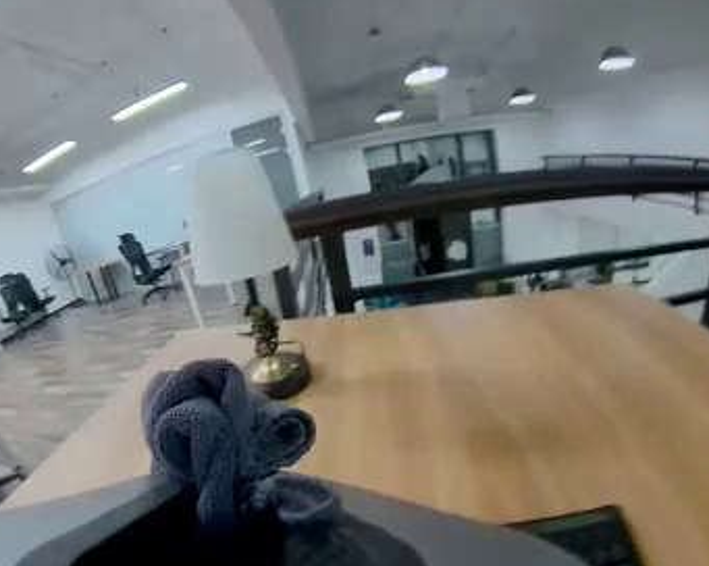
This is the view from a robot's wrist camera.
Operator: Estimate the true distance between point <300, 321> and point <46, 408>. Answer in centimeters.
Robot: 266
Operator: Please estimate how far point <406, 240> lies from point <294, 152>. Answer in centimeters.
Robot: 291
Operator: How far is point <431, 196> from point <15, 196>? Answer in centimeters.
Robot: 672
